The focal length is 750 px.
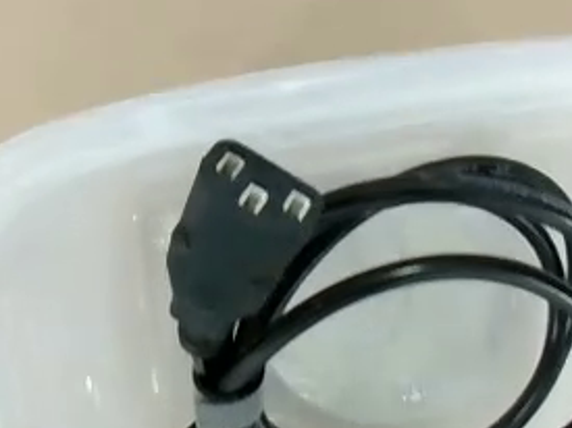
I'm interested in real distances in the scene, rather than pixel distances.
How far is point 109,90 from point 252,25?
0.049 metres

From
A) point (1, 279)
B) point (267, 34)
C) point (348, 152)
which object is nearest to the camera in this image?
point (1, 279)

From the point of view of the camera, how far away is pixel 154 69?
0.761 feet

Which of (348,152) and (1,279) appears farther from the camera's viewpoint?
(348,152)

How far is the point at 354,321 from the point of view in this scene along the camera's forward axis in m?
0.244

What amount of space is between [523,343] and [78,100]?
0.556ft

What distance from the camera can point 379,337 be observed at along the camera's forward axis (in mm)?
247

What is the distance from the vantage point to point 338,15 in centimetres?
23.3

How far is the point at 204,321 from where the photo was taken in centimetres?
16.7

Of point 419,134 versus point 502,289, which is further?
point 502,289

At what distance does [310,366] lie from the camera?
0.808 feet

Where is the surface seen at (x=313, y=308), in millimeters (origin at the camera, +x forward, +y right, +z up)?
(191, 7, -24)

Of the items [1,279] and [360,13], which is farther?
[360,13]

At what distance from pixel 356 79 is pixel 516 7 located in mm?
136

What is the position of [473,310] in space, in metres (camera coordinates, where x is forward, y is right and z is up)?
(0.247, 0.063, -0.032)

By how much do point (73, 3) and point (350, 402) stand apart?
0.525ft

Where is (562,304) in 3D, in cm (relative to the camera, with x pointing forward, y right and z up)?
(20.0, 7.7, -2.4)

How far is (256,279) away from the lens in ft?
0.522

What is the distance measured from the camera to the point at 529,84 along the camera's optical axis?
5.06 inches

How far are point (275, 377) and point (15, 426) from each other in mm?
113

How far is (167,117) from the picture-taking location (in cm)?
12.4

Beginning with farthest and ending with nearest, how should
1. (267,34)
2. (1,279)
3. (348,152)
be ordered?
(267,34), (348,152), (1,279)

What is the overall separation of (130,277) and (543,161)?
0.438 feet
